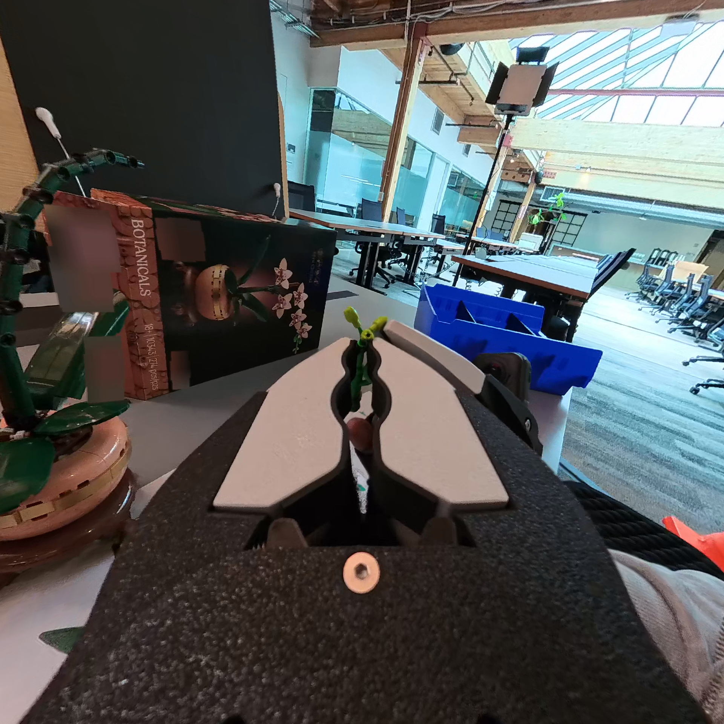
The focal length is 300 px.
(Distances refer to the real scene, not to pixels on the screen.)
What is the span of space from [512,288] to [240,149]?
1.735 metres

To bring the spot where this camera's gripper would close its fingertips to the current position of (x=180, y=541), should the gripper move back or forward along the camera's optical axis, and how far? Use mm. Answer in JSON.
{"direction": "back", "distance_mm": 86}

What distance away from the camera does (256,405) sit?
90mm

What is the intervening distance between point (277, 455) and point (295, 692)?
43mm

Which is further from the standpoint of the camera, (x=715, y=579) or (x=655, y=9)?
(x=655, y=9)

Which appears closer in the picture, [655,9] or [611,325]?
[655,9]

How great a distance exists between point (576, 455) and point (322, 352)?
2002 mm

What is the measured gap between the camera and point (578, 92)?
4.650 m

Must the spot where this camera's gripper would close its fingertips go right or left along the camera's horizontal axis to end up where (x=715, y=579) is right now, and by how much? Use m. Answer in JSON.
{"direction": "right", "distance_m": 0.272}

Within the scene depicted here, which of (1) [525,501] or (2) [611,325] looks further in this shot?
(2) [611,325]

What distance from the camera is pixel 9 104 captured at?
258mm

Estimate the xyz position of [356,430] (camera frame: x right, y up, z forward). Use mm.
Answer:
(-3, -33, 148)

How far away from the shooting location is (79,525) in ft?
0.587

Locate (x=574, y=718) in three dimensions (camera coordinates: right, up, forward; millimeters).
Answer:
(25, -43, 36)

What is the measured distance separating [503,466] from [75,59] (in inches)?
18.69

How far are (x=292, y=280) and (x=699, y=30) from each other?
6.229m

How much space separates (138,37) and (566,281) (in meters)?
2.024

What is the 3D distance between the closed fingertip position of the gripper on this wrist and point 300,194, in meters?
3.467

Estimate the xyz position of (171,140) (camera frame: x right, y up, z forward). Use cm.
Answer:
(-22.0, 25.6, 35.2)

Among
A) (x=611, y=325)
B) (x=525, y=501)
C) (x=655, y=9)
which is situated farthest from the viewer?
(x=611, y=325)

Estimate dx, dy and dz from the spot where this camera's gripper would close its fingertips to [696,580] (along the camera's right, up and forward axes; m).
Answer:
(0.246, -0.170, 0.080)

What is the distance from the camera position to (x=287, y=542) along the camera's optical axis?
57mm

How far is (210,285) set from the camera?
324mm

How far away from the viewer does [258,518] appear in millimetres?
62

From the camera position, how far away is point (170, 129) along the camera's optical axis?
0.349 meters

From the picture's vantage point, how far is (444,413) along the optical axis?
86 mm

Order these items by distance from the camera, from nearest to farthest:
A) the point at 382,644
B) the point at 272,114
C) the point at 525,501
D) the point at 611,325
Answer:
the point at 382,644
the point at 525,501
the point at 272,114
the point at 611,325
